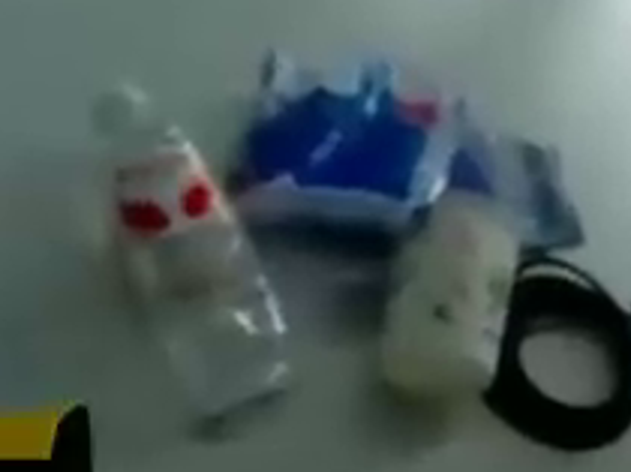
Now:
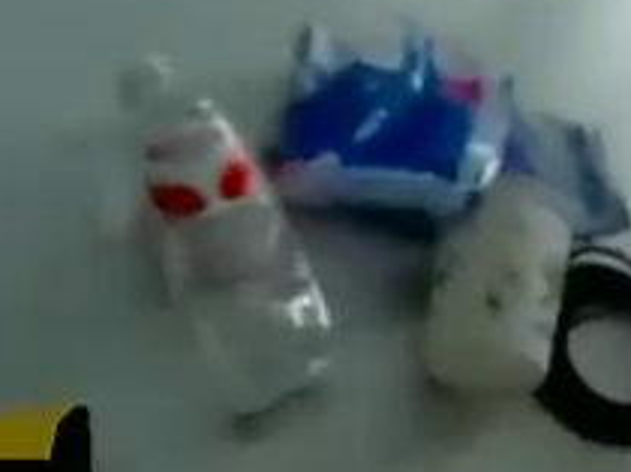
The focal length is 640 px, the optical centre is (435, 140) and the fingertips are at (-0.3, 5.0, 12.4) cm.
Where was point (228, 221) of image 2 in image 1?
[191, 237]
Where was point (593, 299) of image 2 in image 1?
[547, 309]
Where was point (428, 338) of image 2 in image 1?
[383, 346]
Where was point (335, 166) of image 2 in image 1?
[290, 187]
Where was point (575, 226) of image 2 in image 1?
[525, 241]
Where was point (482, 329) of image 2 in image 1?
[433, 337]
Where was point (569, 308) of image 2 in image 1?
[520, 318]
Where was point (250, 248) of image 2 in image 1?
[213, 262]
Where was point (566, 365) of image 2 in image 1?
[517, 371]
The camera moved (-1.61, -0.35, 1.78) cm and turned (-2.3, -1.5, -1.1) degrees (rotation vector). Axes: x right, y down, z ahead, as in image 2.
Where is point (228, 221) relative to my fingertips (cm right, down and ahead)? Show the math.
Match in image 1: (191, 237)
Lens distortion: too large to triangulate
Depth by eye ≈ 24.0 cm
Right of the camera ≈ -8.1 cm
Down from the camera ≈ 3.2 cm
Offset = (right, down, depth) - fingertips = (-8.1, 3.2, 24.0) - (-0.3, 5.0, 12.4) = (-7.8, -1.8, 11.6) cm
Would closing now pinch that exact spot? no
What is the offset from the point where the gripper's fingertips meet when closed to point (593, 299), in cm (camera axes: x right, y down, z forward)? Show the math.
Match in image 1: (547, 309)
Lens distortion: too large to triangulate
Depth by eye ≈ 34.4 cm
Right of the camera ≈ 8.8 cm
Down from the camera ≈ 8.9 cm
Offset = (right, down, depth) - fingertips = (8.8, 8.9, 34.4) - (-0.3, 5.0, 12.4) = (9.1, 3.9, 22.0) cm
Would closing now pinch that exact spot? no
